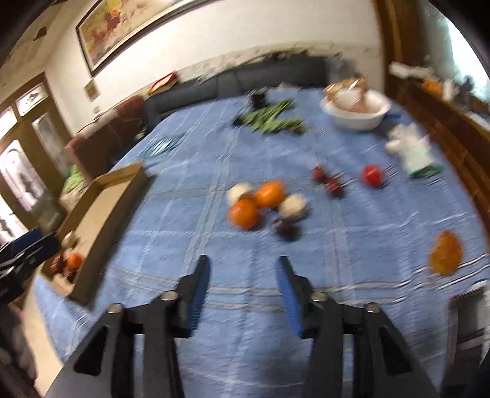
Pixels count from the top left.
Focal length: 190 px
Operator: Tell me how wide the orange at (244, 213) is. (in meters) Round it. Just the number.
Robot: 0.03
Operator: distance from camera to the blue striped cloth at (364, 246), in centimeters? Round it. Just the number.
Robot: 16
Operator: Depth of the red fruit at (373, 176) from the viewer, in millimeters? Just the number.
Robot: 198
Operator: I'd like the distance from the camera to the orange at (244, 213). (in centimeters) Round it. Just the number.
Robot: 20
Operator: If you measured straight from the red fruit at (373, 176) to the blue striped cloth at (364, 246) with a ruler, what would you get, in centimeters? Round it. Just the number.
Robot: 10
